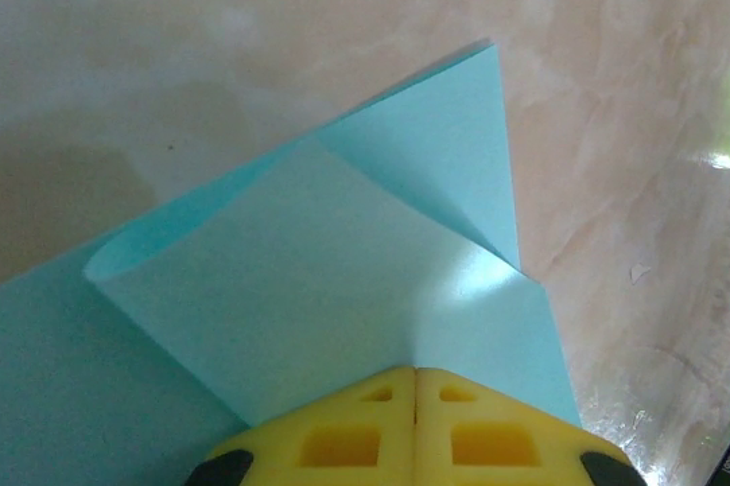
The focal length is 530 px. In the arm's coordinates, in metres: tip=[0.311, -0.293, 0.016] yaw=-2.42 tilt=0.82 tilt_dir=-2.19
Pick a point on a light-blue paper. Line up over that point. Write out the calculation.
Light-blue paper: pixel (352, 255)
Spot straight below the gripper: (406, 390)
Gap right in the image ~ -0.013 m
Gap up in the image ~ 0.030 m
Image right, in the arm's axes = (cos(yaw), sin(yaw)) = (cos(-2.42), sin(-2.42)) = (-0.751, -0.661)
Image up, in the arm's axes = (-sin(yaw), cos(yaw)) = (0.661, -0.751)
Move = gap right * image right + gap up * image up = -0.013 * (-0.751, -0.661) + 0.030 * (0.661, -0.751) = (0.030, -0.014) m
New position = tip + move = (0.311, -0.293) + (0.030, -0.014) = (0.341, -0.307) m
Length of the move = sqrt(0.030**2 + (-0.014)**2) = 0.033 m
Already lined up (within 0.02 m)? 0.033 >= 0.02, so no
